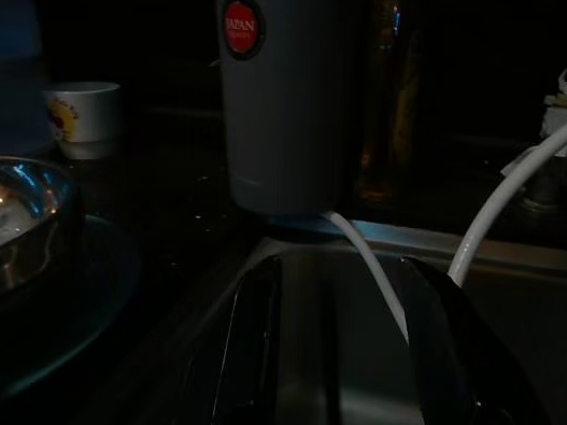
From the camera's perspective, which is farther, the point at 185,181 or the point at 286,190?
the point at 185,181

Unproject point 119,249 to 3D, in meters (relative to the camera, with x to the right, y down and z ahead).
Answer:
(-0.109, 0.024, 0.295)

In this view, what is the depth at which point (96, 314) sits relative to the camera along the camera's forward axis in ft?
0.772

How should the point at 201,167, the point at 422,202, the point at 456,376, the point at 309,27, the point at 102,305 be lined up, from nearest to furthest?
the point at 456,376
the point at 102,305
the point at 309,27
the point at 422,202
the point at 201,167

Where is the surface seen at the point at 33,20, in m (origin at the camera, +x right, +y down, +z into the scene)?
(-0.290, -0.223, 0.513)

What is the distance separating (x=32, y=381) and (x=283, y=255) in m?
0.242

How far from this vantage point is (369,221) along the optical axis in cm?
42.3

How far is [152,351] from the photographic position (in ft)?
0.869

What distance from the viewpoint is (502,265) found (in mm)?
383

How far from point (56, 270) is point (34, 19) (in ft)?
1.396

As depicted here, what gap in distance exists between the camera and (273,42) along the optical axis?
12.78 inches

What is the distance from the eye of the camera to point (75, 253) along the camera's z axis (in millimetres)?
240

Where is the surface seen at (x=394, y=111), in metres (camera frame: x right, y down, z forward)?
(0.102, -0.093, 0.391)

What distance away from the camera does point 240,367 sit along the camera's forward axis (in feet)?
0.232

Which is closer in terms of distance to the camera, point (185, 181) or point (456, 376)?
point (456, 376)

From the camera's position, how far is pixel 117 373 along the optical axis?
24.0 centimetres

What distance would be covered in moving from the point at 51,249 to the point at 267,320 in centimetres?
17.4

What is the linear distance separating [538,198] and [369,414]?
0.912 feet

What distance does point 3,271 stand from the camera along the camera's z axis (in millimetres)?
193

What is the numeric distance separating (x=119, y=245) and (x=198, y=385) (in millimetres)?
249

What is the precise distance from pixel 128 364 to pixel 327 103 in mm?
240

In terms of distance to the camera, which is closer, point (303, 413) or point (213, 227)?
point (213, 227)

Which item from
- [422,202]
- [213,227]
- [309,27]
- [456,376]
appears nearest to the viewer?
[456,376]
